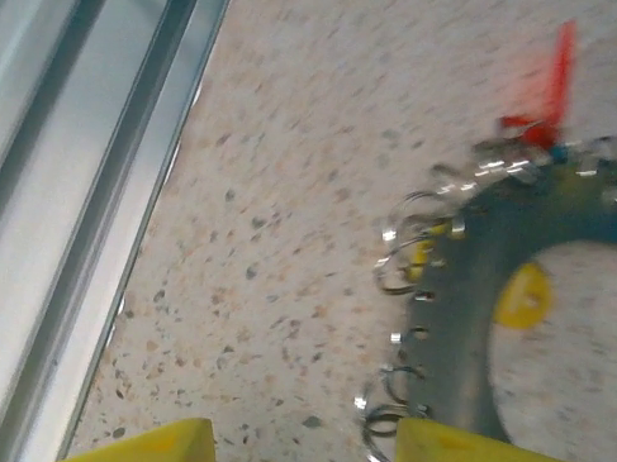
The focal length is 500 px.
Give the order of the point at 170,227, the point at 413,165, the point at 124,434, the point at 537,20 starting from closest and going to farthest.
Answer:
the point at 124,434 < the point at 170,227 < the point at 413,165 < the point at 537,20

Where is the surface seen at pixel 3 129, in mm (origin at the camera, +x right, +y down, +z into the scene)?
(-96, -32, 154)

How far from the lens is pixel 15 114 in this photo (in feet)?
0.514

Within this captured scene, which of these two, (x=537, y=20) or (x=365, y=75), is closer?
(x=365, y=75)

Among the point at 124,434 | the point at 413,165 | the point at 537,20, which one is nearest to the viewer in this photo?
the point at 124,434

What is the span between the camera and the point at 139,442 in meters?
0.077

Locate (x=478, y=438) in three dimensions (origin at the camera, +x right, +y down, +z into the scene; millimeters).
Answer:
(27, 33, 78)

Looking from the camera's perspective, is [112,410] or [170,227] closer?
[112,410]

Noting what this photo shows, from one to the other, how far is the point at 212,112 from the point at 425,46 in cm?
8.6

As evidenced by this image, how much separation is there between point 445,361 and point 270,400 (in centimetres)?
5.5

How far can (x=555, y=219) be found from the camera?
6.79 inches

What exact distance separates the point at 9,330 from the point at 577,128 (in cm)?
20.6

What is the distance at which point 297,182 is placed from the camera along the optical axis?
0.165m

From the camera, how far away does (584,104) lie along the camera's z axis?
7.73 inches

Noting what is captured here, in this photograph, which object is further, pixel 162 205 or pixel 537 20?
pixel 537 20

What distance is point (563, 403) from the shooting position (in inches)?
6.08

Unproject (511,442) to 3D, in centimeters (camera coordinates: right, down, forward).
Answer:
(6.2, 6.4, 14.8)

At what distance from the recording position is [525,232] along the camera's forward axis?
0.548 ft

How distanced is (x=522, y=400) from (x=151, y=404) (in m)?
0.112

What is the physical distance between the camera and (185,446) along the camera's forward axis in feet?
0.245

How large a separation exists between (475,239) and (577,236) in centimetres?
4.1

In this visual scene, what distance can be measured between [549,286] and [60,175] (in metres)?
0.163

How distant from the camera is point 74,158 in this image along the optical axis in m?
0.155
